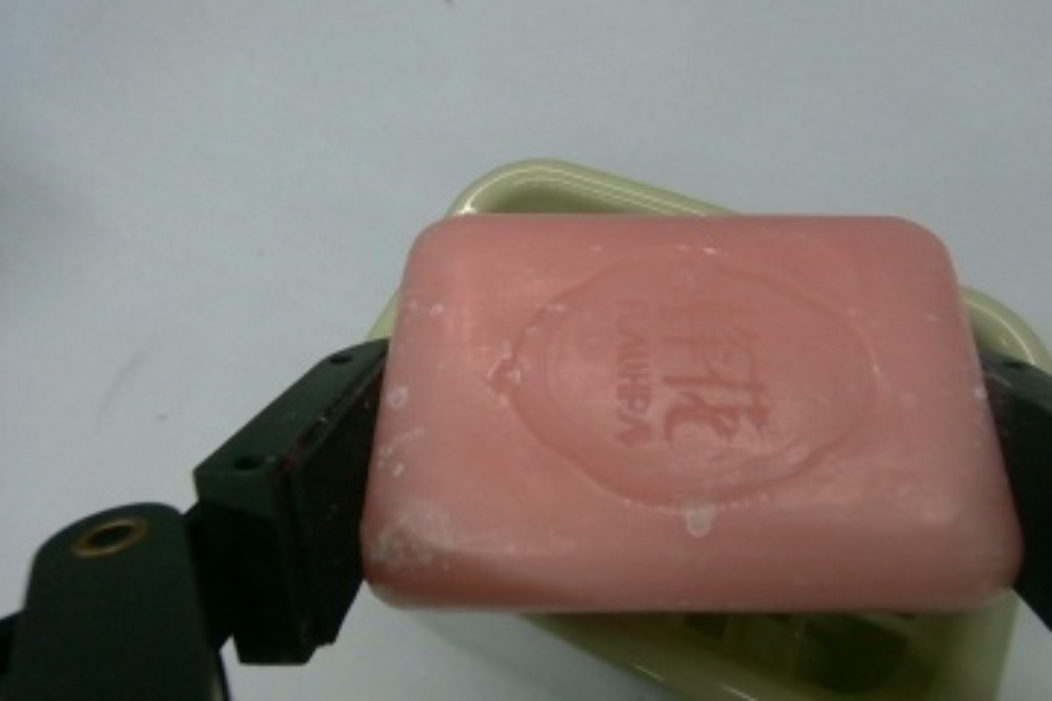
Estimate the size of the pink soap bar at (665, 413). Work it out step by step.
Real span ≈ 7.3 cm
Edges: (381, 413), (989, 413)
Apparent span = 989 - 381 = 608 px
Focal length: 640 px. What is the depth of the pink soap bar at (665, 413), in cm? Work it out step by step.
Depth = focal length · real span / apparent span = 640 · 7.3 / 608 = 7.7 cm
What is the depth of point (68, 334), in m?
0.173
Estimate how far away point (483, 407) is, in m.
0.075
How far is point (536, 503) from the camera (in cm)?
7.0
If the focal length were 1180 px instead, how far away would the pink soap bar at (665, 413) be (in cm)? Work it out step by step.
Depth = focal length · real span / apparent span = 1180 · 7.3 / 608 = 14.2 cm
